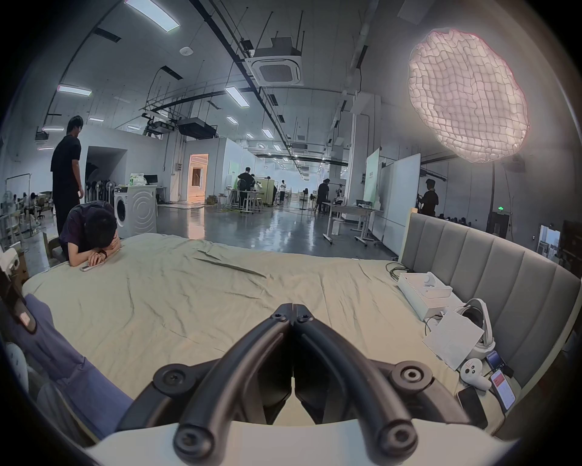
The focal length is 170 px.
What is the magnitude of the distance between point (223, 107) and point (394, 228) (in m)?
7.723

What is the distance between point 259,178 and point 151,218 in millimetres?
5145

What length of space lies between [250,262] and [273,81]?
3.898 meters

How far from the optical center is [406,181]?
8.287ft

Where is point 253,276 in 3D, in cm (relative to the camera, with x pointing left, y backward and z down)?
(16.3, -72.5, 18.8)

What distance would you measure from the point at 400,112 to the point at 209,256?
7971 millimetres

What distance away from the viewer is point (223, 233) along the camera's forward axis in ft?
10.582

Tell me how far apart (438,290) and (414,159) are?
8.694 feet

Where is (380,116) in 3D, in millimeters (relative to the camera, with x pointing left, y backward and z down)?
(-3389, -4961, -4386)

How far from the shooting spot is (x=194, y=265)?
0.736 m

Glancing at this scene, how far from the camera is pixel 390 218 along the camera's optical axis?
10.390ft

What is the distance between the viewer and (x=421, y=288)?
54.9 centimetres

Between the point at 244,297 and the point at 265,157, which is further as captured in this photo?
the point at 265,157

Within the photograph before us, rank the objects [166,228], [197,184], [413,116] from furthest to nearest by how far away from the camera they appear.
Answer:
[197,184] → [413,116] → [166,228]

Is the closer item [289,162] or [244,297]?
[244,297]

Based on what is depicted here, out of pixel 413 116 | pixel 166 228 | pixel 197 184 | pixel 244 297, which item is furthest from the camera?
pixel 197 184

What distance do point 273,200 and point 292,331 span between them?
699.4 centimetres

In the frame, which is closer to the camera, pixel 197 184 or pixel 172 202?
pixel 172 202

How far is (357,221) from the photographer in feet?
18.808

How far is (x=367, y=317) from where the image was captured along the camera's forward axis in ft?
1.652

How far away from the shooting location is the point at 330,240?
10.629 feet

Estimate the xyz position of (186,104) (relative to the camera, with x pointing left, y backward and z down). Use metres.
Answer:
(4.357, -4.998, -5.348)

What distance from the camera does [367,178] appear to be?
422.8 cm
